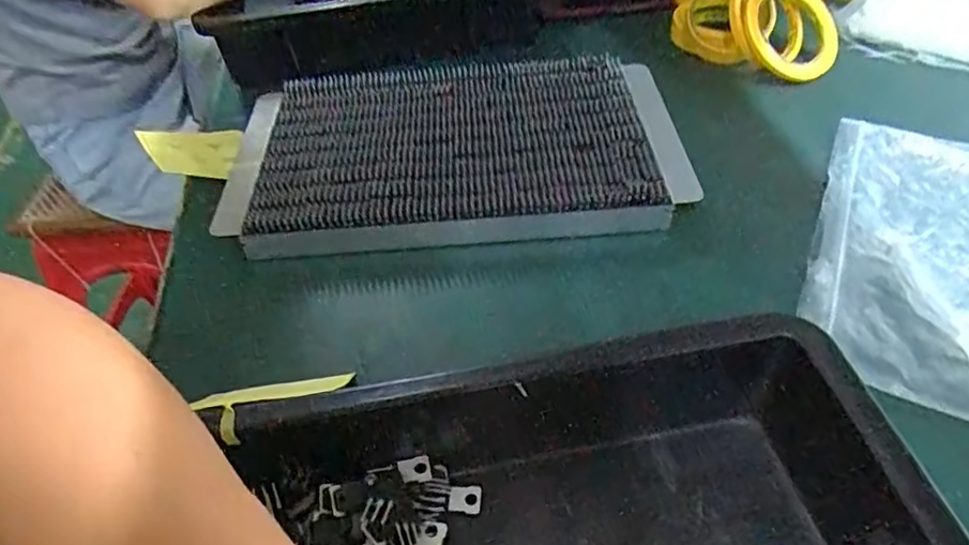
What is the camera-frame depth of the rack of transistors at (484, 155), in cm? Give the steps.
Edge pixels: (211, 220), (702, 186)
Actual size across the view: about 42.5 cm
Size in pixels = sqrt((702 - 211)^2 + (220 - 186)^2) = 492 px
Focal length: about 630 px
Depth = focal length * actual size / size in pixels = 630 * 42.5 / 492 = 54.4 cm
